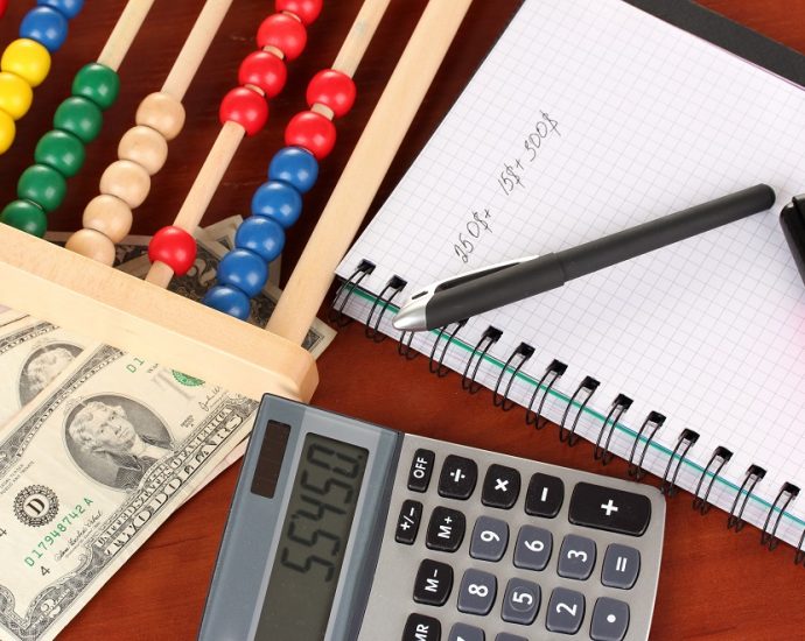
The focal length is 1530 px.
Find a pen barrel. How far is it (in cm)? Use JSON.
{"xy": [664, 231], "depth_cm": 50.2}
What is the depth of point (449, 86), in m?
0.546
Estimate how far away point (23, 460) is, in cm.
51.0
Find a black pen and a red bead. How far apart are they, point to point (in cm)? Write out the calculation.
Black pen: at (568, 261), depth ≈ 49.6 cm
Red bead: at (282, 35), depth ≈ 53.5 cm
Gap across the image ≈ 12.5 cm
Depth gap = 53.5 - 49.6 = 3.9 cm
Total distance = sqrt(gap across the image^2 + depth gap^2) = sqrt(12.5^2 + 3.9^2) = 13.1 cm
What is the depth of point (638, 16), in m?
0.539
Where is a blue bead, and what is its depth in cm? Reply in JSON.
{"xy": [243, 272], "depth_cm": 50.4}
